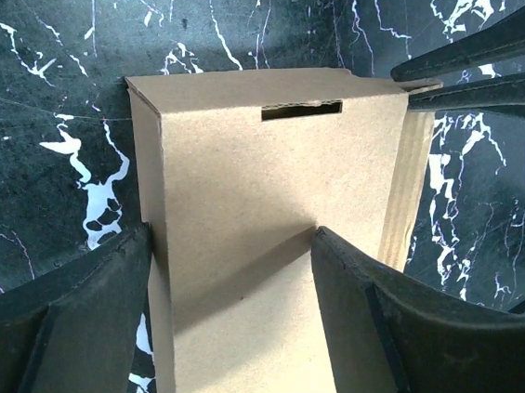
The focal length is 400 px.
From the tips of the fingers, how far is it to the brown corrugated cardboard box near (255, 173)?
A) 9 mm
B) 33 mm
C) 63 mm
D) 17 mm
B

